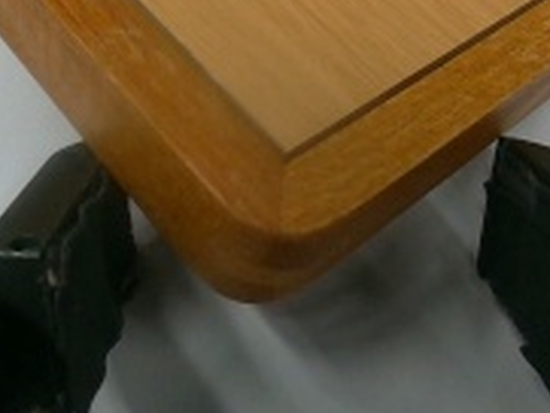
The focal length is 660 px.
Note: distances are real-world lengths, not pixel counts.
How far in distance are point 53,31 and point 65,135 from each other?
0.042 metres

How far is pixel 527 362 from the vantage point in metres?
0.106

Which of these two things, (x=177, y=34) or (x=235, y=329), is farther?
(x=235, y=329)

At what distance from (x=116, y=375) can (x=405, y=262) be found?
0.162 feet

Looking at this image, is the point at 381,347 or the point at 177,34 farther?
the point at 381,347

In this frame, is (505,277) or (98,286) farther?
(505,277)

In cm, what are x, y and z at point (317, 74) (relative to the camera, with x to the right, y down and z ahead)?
(0.5, -1.5, 7.6)

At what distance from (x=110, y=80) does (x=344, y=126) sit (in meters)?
0.026

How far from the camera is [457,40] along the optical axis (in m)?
0.083

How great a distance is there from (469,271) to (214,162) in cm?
6.0

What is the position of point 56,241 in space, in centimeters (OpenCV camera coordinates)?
(-2.2, 0.4, 6.7)

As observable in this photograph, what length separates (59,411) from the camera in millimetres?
69

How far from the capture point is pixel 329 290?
0.109 metres

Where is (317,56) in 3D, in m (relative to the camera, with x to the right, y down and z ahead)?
(0.005, -0.018, 0.078)

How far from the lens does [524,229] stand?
0.086 meters

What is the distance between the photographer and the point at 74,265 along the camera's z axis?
7.0 centimetres

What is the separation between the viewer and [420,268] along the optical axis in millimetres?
111

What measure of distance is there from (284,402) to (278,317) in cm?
1.3

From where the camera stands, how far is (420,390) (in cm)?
10.3

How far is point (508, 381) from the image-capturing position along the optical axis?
0.105 meters

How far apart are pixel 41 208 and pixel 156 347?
1.52 inches
